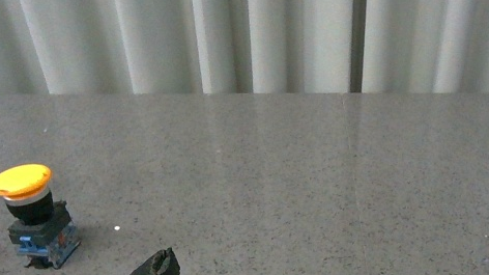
I need to know whether the yellow cap is less than 10 centimetres from the hand's fingertips. True or false?
Answer:
False.
